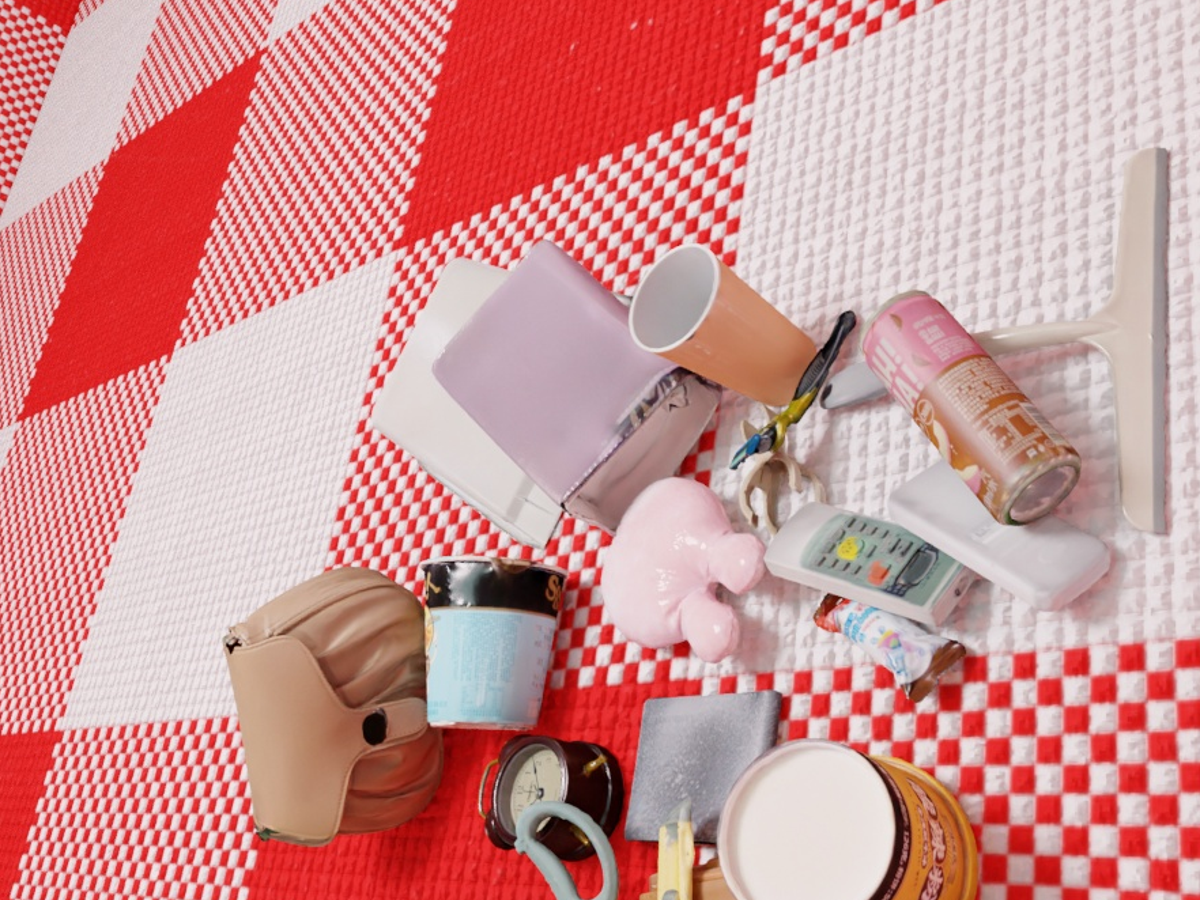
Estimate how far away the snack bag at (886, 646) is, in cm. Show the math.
Edges: (816, 608), (945, 672)
Actual size parallel to the image plane ≈ 8.6 cm
Size in pixels = √((945 - 816)² + (672 - 608)²) = 144 px
Focal length ≈ 1250 px
Depth = focal length · actual size / size in pixels = 1250 · 8.6 / 144 = 74.7 cm
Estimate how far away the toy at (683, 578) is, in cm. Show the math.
Edges: (706, 486), (649, 647)
Actual size parallel to the image plane ≈ 11.7 cm
Size in pixels = √((706 - 649)² + (647 - 486)²) = 171 px
Depth = focal length · actual size / size in pixels = 1250 · 11.7 / 171 = 85.5 cm
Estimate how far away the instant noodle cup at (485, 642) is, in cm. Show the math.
Edges: (494, 557), (494, 729)
Actual size parallel to the image plane ≈ 12.8 cm
Size in pixels = 729 - 557 = 172 px
Depth = focal length · actual size / size in pixels = 1250 · 12.8 / 172 = 93.0 cm
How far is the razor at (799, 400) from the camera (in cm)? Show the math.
Edges: (854, 312), (736, 469)
Actual size parallel to the image plane ≈ 13.2 cm
Size in pixels = √((854 - 736)² + (469 - 312)²) = 196 px
Depth = focal length · actual size / size in pixels = 1250 · 13.2 / 196 = 84.2 cm
